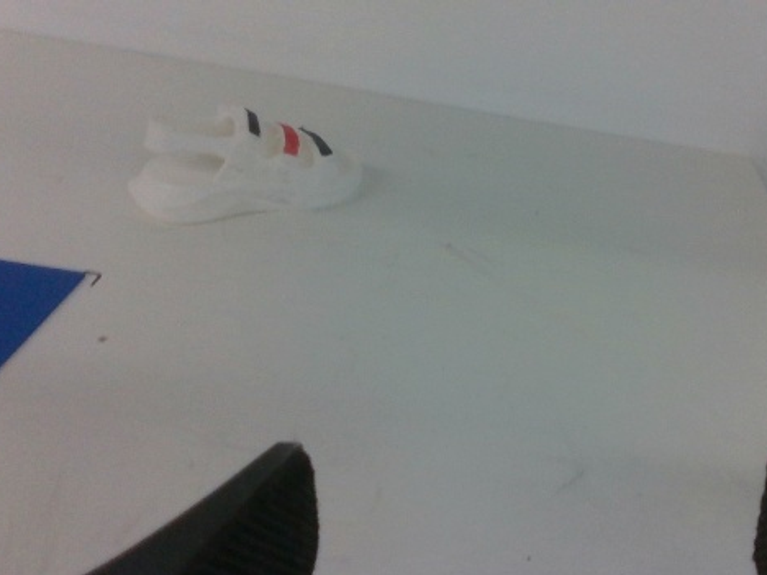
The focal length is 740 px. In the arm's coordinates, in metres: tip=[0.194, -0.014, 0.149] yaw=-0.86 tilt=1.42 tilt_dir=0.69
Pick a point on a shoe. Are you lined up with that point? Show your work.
Shoe: pixel (241, 164)
Where the gripper would land, going straight down: below the image
Error right in the image ≈ -0.145 m
Error up in the image ≈ 0.303 m
Image right, in the arm's axes = (cos(yaw), sin(yaw)) = (cos(-0.86), sin(-0.86)) = (0.652, -0.758)
Image up, in the arm's axes = (-sin(yaw), cos(yaw)) = (0.758, 0.652)
Move = error right × image right + error up × image up = -0.145 × (0.652, -0.758) + 0.303 × (0.758, 0.652) = (0.135, 0.307) m
Goal = tip + move = (0.194, -0.014) + (0.135, 0.307) = (0.329, 0.293) m
Distance to move = √(0.135² + 0.307²) = 0.335 m
Lined up (within 0.02 m)? 0.335 ≥ 0.02, so no
